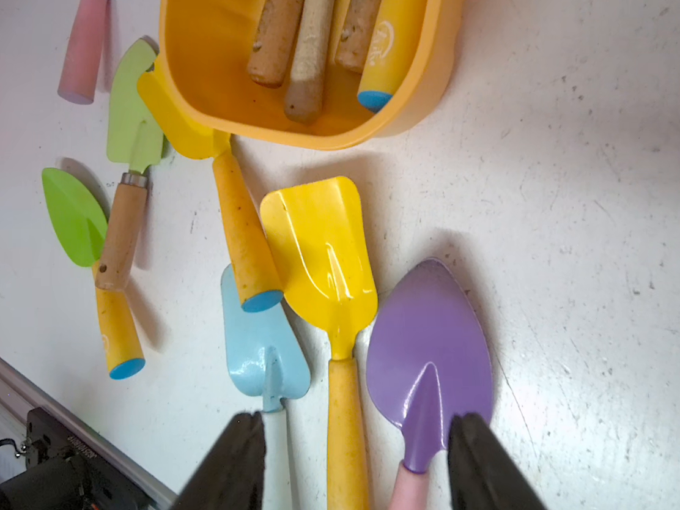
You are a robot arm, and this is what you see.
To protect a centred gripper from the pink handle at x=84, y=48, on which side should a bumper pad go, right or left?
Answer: Left
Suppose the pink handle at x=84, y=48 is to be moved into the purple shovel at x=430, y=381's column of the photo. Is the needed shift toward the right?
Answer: Yes
